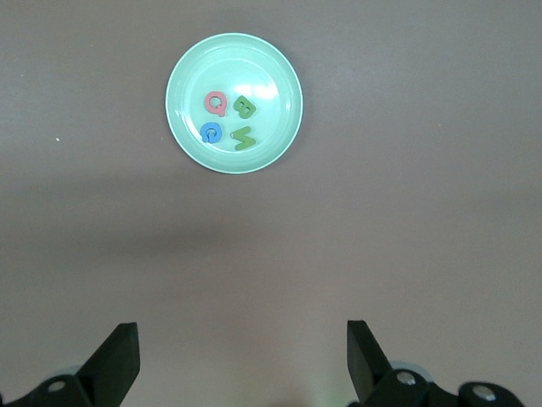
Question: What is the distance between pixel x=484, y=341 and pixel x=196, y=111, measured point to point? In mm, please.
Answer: 647

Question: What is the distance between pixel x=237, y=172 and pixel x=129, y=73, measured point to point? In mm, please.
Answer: 216

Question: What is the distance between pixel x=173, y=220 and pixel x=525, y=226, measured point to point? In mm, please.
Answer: 588

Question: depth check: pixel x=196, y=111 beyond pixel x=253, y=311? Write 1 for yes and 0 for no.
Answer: 0

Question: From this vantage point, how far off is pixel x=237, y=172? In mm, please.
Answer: 532

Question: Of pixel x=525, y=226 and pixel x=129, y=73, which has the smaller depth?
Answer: pixel x=129, y=73

